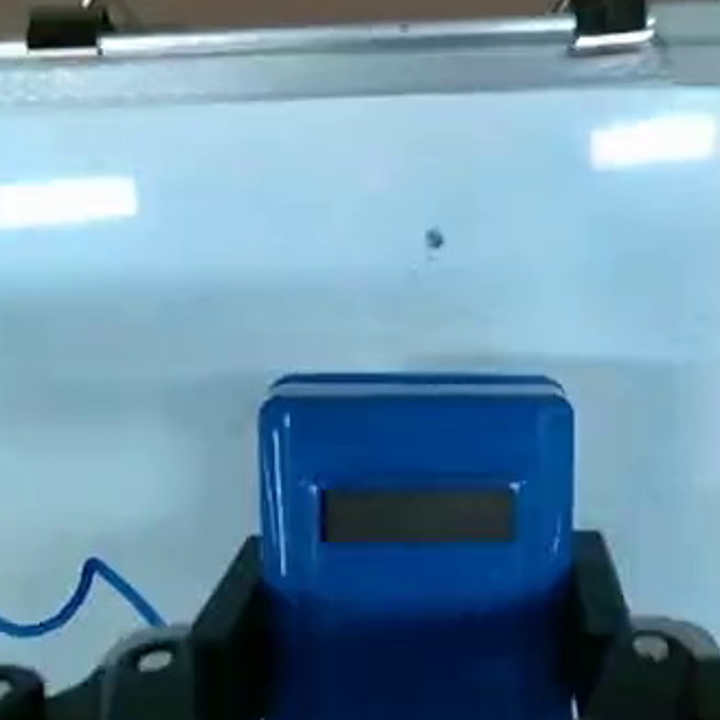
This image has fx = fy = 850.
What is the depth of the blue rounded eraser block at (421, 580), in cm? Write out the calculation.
Actual size ≈ 4.8 cm
Edge pixels: (264, 580), (567, 580)
Size in the image = 567 − 264 = 303 px
Depth = focal length × actual size ÷ size in the image = 850 × 4.8 ÷ 303 = 13.5 cm
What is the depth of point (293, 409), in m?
0.131
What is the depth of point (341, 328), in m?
0.191
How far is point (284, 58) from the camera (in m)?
0.186
